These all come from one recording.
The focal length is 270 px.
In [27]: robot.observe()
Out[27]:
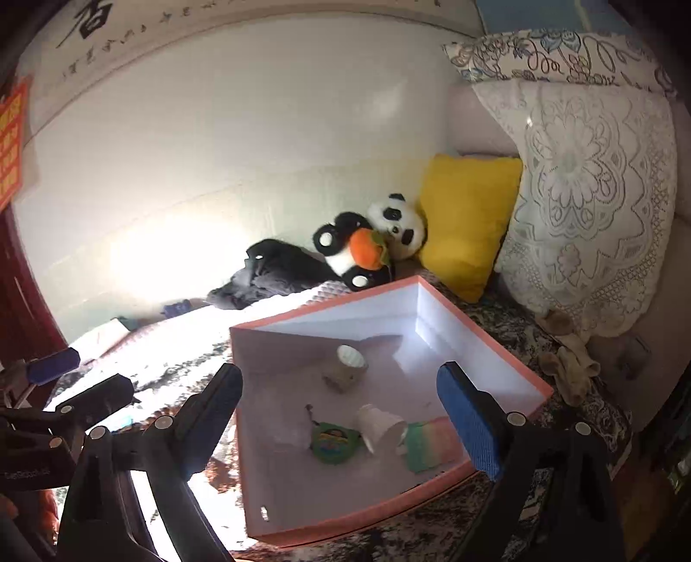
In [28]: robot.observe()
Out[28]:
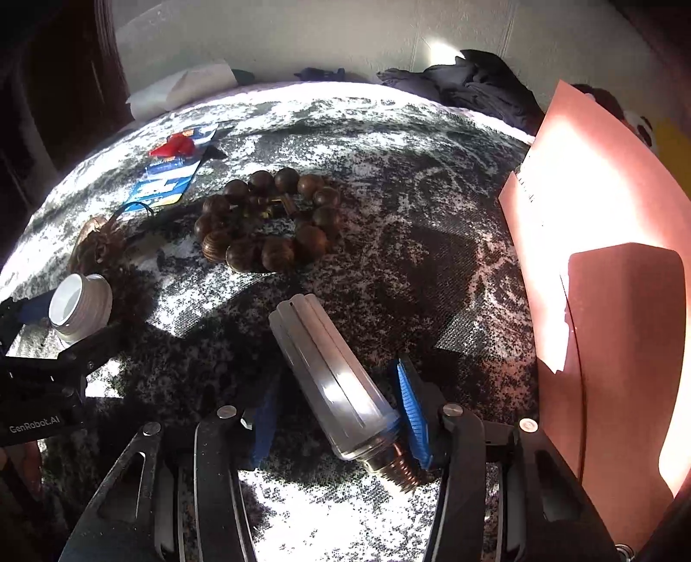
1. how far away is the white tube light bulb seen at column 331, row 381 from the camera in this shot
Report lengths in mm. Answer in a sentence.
The distance from the camera to the white tube light bulb seen at column 331, row 381 comes out to 93 mm.
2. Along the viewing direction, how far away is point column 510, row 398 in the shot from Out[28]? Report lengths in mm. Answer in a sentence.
The estimated depth of point column 510, row 398 in the shot from Out[28] from the camera is 110 mm.
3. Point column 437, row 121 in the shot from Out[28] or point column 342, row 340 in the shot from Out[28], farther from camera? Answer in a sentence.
Seen from the camera, of point column 437, row 121 in the shot from Out[28] and point column 342, row 340 in the shot from Out[28] the further one is point column 437, row 121 in the shot from Out[28].
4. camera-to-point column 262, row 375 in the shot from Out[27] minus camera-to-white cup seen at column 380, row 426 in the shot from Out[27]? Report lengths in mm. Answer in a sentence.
Point column 262, row 375 in the shot from Out[27] sits deeper in the scene than the white cup seen at column 380, row 426 in the shot from Out[27], by 127 mm.
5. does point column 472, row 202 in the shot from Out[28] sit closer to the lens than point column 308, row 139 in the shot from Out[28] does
Yes
